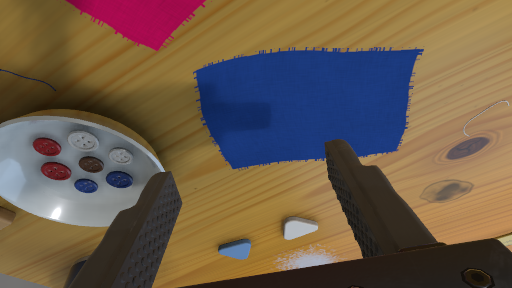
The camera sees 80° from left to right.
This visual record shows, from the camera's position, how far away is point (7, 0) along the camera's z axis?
14.9cm

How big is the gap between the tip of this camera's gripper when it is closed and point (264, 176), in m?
0.111

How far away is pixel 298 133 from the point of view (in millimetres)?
226

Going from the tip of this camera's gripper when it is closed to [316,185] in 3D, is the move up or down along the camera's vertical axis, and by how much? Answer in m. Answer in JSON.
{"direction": "down", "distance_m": 0.023}

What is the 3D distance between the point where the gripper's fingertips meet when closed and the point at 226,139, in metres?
0.078

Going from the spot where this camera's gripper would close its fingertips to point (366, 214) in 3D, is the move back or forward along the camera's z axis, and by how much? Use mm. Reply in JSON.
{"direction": "back", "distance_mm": 59}

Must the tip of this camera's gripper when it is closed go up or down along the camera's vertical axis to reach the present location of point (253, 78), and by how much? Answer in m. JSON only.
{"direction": "up", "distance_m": 0.055}

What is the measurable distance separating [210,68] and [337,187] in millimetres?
104

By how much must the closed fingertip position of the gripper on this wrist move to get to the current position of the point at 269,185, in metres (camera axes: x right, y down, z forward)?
(0.015, 0.022, 0.120)

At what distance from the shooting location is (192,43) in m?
0.172

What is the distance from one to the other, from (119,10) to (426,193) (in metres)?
0.301

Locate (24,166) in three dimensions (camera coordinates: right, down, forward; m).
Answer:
(-0.167, 0.016, 0.222)

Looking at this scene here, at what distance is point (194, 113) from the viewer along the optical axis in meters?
0.208

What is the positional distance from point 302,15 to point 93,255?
0.482 ft

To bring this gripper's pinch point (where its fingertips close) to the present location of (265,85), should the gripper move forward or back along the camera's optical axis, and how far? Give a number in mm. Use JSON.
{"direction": "forward", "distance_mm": 42}

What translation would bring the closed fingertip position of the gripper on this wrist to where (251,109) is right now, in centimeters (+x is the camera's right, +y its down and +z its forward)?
(0.0, -3.8, 5.4)

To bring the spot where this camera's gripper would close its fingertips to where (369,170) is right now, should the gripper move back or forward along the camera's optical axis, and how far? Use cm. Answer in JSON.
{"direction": "back", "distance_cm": 3.9}

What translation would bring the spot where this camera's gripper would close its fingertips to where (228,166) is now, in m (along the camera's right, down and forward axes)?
(-0.020, 0.004, 0.097)

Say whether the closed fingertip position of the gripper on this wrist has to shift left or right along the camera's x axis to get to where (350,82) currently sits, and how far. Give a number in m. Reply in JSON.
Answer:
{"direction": "right", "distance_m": 0.064}

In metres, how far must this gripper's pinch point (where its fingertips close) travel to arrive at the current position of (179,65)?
0.080
